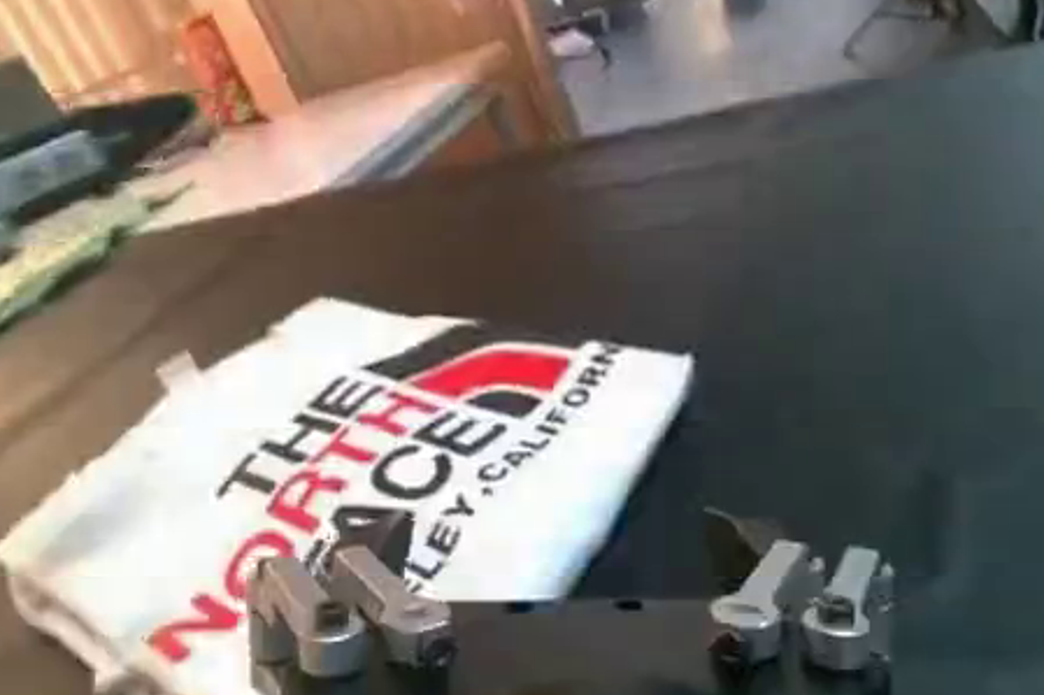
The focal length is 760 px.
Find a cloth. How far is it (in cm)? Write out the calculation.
Position in the image: (456, 421)
Endpoints: (73, 648), (598, 344)
Apparent size = sqrt((598 - 73)^2 + (648 - 344)^2) = 607 px
True size ≈ 25.5 cm
Depth = focal length * true size / apparent size = 760 * 25.5 / 607 = 31.9 cm
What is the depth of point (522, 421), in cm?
31.4
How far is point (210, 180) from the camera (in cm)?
112.7
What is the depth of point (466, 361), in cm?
37.0
